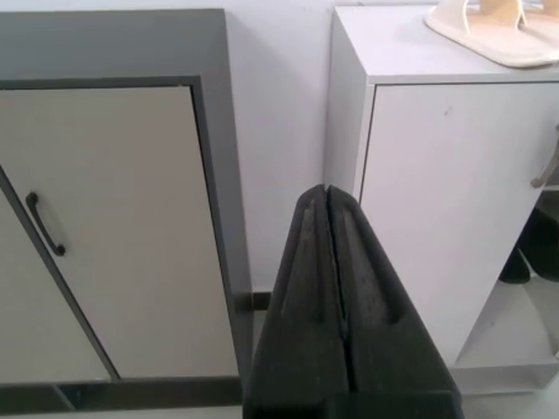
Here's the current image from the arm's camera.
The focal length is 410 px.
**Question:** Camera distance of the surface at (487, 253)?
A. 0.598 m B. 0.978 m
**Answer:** A. 0.598 m

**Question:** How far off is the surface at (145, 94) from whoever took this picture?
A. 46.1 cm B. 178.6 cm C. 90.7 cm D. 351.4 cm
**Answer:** A. 46.1 cm

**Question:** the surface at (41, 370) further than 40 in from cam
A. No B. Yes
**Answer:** A. No

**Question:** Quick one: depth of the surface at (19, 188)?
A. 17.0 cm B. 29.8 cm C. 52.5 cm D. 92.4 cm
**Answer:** C. 52.5 cm

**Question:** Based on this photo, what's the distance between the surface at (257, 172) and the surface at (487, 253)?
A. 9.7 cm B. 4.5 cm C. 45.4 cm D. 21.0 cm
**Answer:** C. 45.4 cm

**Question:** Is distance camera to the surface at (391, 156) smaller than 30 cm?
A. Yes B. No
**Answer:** B. No

